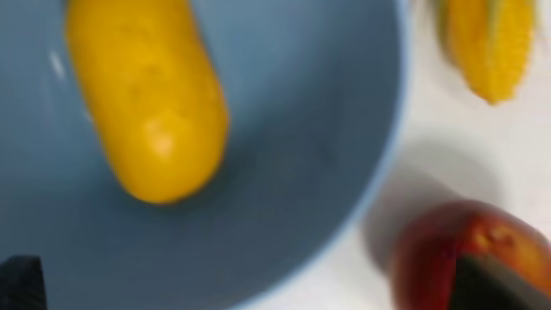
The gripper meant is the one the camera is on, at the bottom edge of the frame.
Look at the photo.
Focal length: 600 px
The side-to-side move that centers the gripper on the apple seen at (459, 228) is 10 centimetres right.
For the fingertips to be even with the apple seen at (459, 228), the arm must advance 14 centimetres.
